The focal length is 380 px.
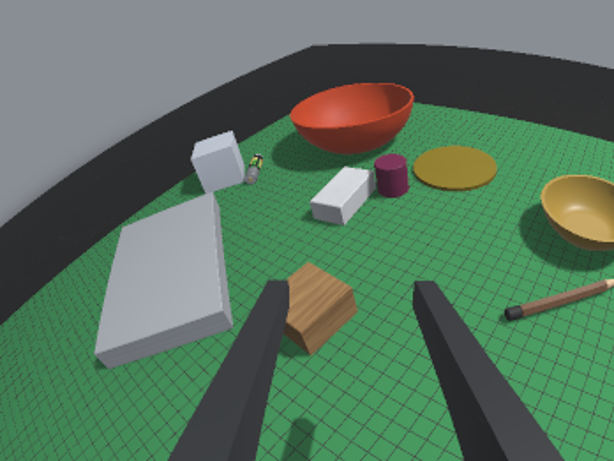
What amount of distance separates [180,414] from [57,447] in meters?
0.115

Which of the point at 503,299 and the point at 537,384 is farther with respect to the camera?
the point at 503,299

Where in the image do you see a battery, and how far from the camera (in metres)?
(254, 168), 0.432 metres

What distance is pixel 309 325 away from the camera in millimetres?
221

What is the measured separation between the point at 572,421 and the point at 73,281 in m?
0.466

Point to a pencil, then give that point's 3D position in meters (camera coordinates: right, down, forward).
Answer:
(560, 299), at (0.162, 0.044, 0.202)

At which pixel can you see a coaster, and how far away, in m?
(456,168), 0.353 m

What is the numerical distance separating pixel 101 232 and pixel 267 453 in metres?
2.712

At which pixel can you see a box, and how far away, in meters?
(343, 195), 0.330 meters

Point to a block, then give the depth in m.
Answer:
(316, 308), 0.229 m

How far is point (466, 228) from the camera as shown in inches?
11.34

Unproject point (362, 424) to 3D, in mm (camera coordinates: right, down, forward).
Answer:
(29, 106, 187)

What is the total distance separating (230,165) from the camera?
425 millimetres

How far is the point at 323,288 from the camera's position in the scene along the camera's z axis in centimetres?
24.1

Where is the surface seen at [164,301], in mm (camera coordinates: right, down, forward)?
(-110, 53, 276)

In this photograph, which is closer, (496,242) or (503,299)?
(503,299)

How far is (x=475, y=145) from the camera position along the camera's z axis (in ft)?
1.273

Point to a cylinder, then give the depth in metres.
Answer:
(392, 175), 0.329 metres

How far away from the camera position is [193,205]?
382 millimetres

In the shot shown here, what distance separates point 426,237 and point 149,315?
225 mm

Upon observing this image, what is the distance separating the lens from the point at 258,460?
0.184m

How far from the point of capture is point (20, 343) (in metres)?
0.311

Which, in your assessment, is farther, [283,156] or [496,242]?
[283,156]
